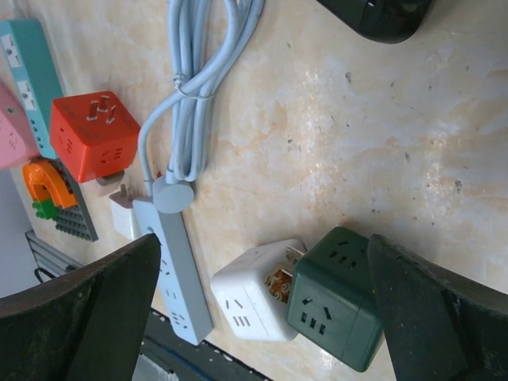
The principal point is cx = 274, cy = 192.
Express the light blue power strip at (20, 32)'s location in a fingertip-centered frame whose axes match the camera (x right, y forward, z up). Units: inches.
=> (-10.9, 8.9, 7.8)
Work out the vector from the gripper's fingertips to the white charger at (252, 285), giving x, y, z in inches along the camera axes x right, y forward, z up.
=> (-0.4, 3.0, -1.6)
